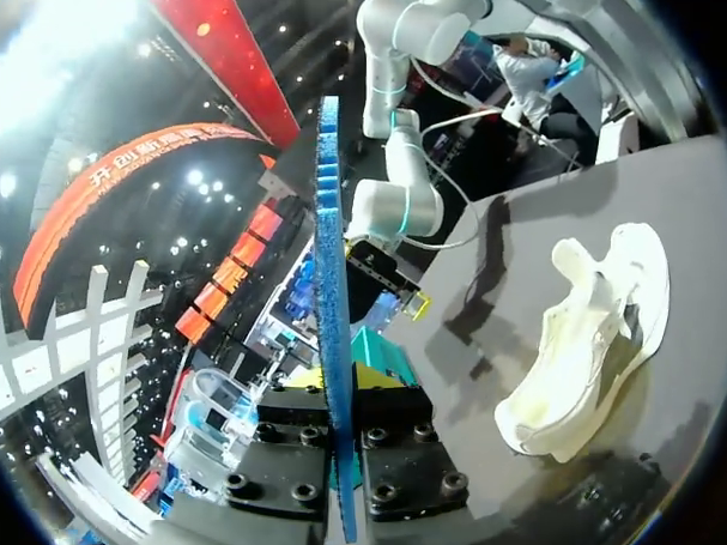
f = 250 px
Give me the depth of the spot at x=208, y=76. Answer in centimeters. Around 267 centimeters.
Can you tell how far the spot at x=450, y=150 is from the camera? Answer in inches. That's 92 inches.
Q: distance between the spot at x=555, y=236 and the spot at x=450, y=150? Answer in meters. Just about 2.36 meters.
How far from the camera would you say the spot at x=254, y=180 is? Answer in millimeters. The camera is 5252 millimeters from the spot at x=254, y=180.
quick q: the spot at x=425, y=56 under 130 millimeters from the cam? No.
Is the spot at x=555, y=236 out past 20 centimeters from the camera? Yes.
